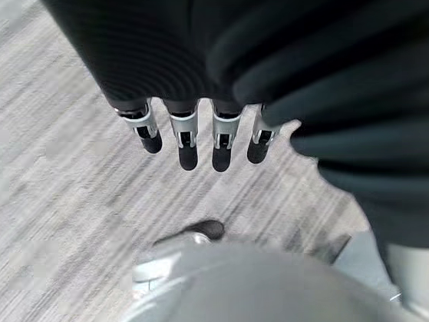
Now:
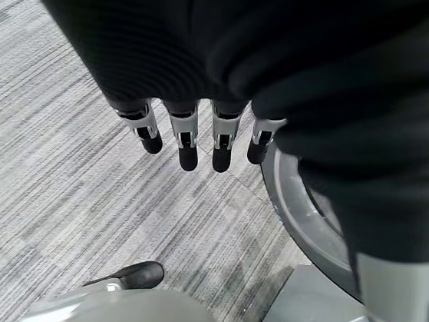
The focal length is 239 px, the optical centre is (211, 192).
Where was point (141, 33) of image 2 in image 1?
on the gripper
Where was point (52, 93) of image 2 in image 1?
hidden
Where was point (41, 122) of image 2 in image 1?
hidden
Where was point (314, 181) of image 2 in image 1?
on the gripper
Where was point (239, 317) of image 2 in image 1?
hidden
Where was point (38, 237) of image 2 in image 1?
[121, 205]
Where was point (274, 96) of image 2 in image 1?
on the gripper
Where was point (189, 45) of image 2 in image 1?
on the gripper
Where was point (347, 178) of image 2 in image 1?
on the gripper
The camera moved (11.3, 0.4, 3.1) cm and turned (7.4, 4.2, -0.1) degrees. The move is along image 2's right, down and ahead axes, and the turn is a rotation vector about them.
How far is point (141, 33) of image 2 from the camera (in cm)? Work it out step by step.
Same point in image 1: it moves with the camera, so can't triangulate
Depth by eye ~ 6.5 cm
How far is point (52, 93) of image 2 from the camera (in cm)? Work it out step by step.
Same point in image 1: hidden, so can't triangulate
Depth by eye ~ 57.4 cm
